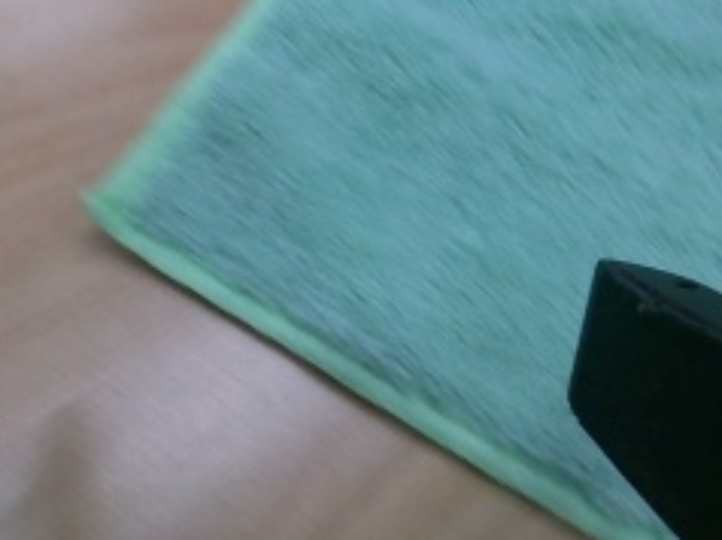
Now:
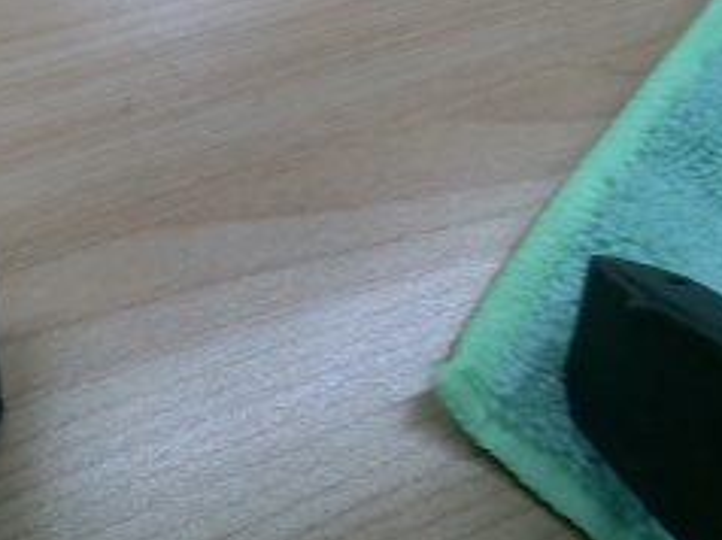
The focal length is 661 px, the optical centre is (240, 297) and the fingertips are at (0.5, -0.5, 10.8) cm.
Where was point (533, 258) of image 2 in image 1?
[159, 120]
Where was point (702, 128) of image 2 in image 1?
[291, 20]
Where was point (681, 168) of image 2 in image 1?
[275, 48]
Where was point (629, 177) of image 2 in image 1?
[239, 60]
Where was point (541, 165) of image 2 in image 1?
[177, 63]
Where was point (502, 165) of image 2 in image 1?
[152, 67]
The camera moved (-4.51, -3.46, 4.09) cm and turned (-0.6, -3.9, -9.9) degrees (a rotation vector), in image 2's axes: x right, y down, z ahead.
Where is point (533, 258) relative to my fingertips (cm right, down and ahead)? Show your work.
Same point in image 1: (159, 120)
Lens distortion: small
Without the rotation = (159, 120) rotated by (0.6, 3.9, 9.9) degrees = (236, 106)
Disparity in x = 236 - 533 = -297 px
Pixels from centre = 236 - 240 = -4 px
Depth = (focal length * move right - pixels from centre * move ahead) / disparity = (661 * (-4.51) - (-4) * 4.09) / (-297) = (-2981.11 - (-16.36)) / (-297) = -2964.75 / (-297) = 10.0 cm
Right of the camera = (x - centre x) * depth / focal length = (533 - 240) * 10.0 / 661 = 4.4 cm
Down from the camera = (y - centre y) * depth / focal length = (258 - 297) * 10.0 / 661 = -0.6 cm
From the fingertips = (right, down, depth) - fingertips = (4.4, -0.6, 10.0) - (0.5, -0.5, 10.8) = (3.9, -0.1, -0.8) cm
Would the fingertips close on that exact spot? maybe
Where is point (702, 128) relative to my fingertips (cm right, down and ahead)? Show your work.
Same point in image 1: (291, 20)
Lens distortion: small
Without the rotation = (291, 20) rotated by (0.6, 3.9, 9.9) degrees = (385, 26)
Disparity in x = 385 - 702 = -317 px
Pixels from centre = 385 - 240 = 145 px
Depth = (focal length * move right - pixels from centre * move ahead) / disparity = (661 * (-4.51) - 145 * 4.09) / (-317) = (-2981.11 - 593.05) / (-317) = -3574.16 / (-317) = 11.3 cm
Right of the camera = (x - centre x) * depth / focal length = (702 - 240) * 11.3 / 661 = 7.9 cm
Down from the camera = (y - centre y) * depth / focal length = (128 - 297) * 11.3 / 661 = -2.9 cm
From the fingertips = (right, down, depth) - fingertips = (7.9, -2.9, 11.3) - (0.5, -0.5, 10.8) = (7.4, -2.4, 0.5) cm
Would the fingertips close on that exact spot? no
